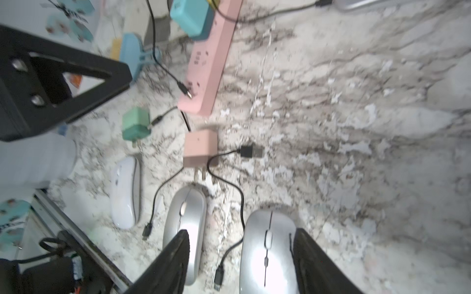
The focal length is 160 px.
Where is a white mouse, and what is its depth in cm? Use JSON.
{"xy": [125, 176], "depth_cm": 26.7}
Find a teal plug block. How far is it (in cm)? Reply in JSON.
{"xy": [189, 11], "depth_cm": 19.4}
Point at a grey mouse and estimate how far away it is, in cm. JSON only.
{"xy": [267, 265], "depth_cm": 15.4}
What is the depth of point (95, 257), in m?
0.297
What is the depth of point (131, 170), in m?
0.269
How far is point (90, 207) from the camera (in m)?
0.334
